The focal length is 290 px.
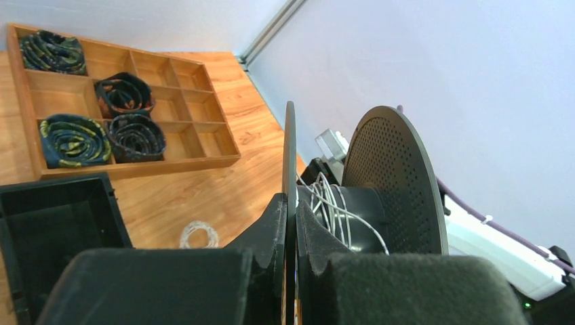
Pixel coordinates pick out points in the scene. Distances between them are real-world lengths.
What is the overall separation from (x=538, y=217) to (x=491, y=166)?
15.0 cm

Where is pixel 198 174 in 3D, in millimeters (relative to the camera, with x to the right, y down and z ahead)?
(-196, 19, 607)

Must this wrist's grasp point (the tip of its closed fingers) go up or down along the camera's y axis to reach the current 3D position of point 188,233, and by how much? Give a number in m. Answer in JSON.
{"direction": "down", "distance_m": 0.105}

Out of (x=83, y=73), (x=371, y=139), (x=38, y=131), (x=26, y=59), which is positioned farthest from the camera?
(x=83, y=73)

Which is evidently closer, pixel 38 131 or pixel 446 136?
pixel 38 131

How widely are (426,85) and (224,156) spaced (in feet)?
1.68

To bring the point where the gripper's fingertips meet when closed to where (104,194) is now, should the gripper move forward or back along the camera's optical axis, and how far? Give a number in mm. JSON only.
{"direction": "forward", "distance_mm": 251}

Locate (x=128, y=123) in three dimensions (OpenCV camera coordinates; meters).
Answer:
(-0.279, -0.071, 0.494)

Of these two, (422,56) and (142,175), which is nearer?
(142,175)

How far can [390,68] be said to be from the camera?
74.7 cm

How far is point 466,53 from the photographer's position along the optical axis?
653 millimetres

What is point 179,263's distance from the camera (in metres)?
0.03

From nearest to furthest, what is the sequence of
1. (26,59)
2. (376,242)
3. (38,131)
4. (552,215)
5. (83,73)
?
(376,242) → (38,131) → (26,59) → (83,73) → (552,215)

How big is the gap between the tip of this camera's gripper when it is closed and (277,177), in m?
0.62

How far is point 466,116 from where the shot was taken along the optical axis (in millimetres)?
687

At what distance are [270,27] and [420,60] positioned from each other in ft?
1.45

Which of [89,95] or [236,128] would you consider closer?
[89,95]

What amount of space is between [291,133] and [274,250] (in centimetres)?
8.6

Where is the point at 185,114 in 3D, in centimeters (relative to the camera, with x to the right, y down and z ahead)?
(-22.7, -10.7, 61.9)

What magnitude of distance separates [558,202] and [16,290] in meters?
0.94

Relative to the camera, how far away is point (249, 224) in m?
0.64

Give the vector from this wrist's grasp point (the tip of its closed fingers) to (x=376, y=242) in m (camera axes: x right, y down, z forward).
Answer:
(0.050, 0.027, 0.021)

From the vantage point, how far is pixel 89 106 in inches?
19.73

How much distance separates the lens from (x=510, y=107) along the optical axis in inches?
25.11

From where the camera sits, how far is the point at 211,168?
24.99 inches

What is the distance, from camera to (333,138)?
1.137 ft

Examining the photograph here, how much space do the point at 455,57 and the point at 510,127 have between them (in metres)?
0.20
